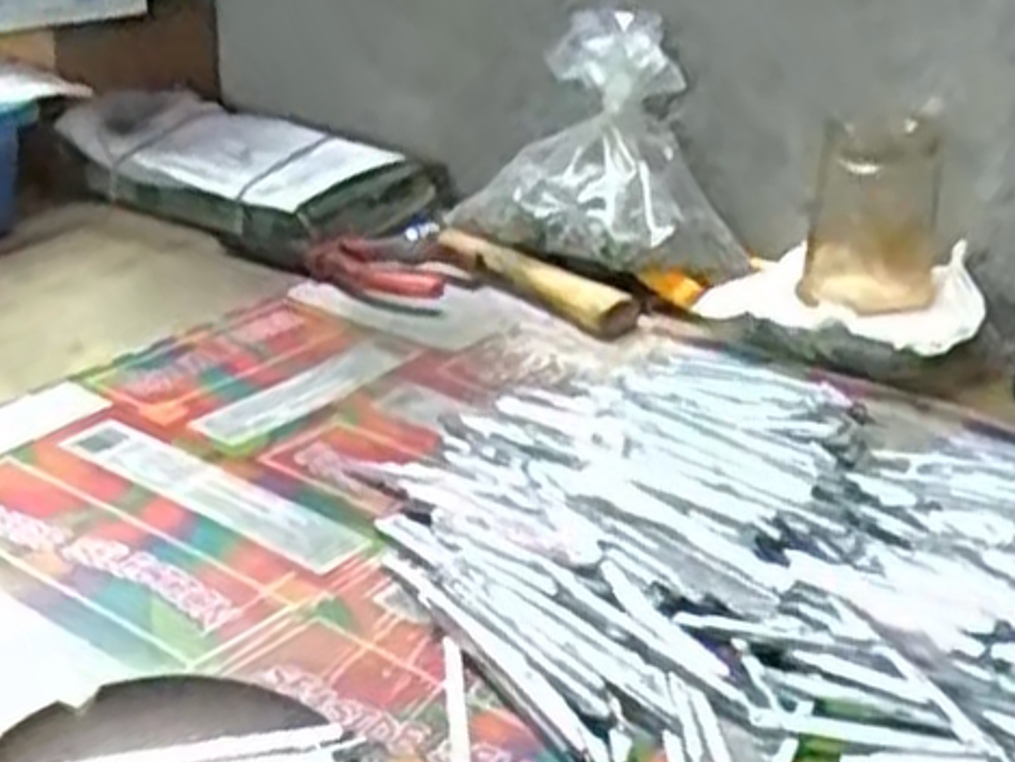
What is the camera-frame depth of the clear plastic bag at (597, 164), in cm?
75.5
